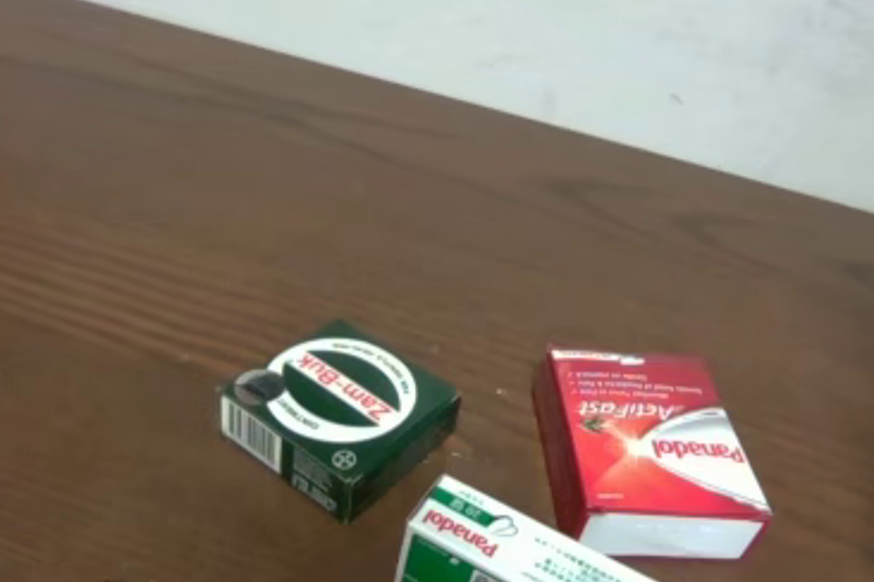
For a two-finger grasp, how wide is the green square box at x=342, y=413? Answer in centimetres. Number only.
6.6
Exceeds 3.5 cm in width: the red box at x=650, y=475? Yes or no?
Yes.
Could you work out the distance between the red box at x=650, y=475 and the green square box at x=342, y=413? Answer in centimetres. Number only.
11.3
